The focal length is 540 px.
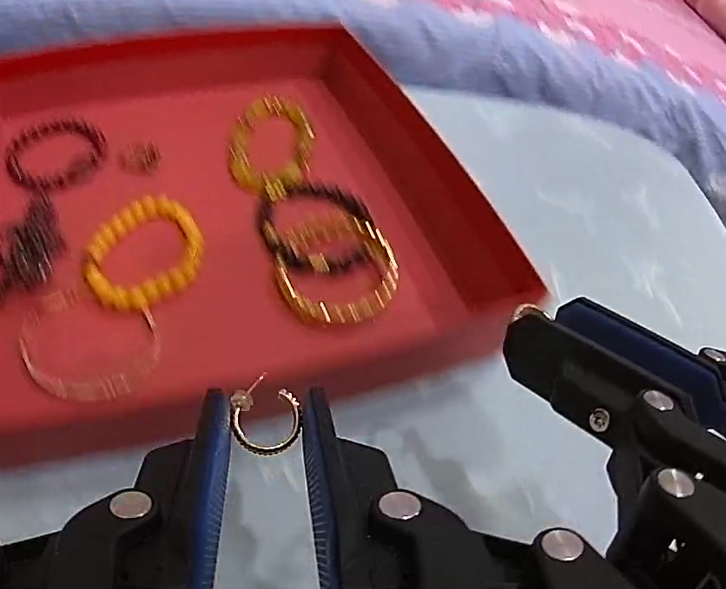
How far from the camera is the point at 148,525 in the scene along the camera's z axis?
0.241ft

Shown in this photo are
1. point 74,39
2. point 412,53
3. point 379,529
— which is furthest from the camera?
point 412,53

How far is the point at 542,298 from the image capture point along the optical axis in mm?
219

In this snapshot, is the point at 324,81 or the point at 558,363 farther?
the point at 324,81

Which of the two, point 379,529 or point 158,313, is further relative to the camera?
point 158,313

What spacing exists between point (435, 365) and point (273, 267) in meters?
0.09

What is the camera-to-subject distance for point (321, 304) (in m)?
0.24

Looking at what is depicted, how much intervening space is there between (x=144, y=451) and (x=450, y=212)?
186 mm

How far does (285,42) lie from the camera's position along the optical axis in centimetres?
33.0

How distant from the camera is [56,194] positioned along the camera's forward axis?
25.3 cm

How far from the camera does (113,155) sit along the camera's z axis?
0.28 m

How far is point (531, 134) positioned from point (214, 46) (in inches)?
9.57

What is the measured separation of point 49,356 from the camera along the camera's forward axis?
20.1 centimetres

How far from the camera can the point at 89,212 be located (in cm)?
25.1

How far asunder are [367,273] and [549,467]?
131 mm

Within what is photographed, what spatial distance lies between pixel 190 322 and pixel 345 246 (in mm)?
90

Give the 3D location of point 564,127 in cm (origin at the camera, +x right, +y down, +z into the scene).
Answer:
(17.3, -13.5, 41.2)

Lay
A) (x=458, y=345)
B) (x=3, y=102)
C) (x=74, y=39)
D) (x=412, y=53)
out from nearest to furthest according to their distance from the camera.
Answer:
(x=458, y=345) → (x=3, y=102) → (x=74, y=39) → (x=412, y=53)

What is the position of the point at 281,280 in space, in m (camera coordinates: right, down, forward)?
(-0.038, -0.007, 0.248)

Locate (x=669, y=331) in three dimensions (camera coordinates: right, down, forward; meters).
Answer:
(0.198, 0.026, 0.302)

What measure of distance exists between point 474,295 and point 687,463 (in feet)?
0.62

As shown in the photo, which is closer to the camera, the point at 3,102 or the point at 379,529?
the point at 379,529

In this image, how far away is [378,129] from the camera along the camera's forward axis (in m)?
0.32
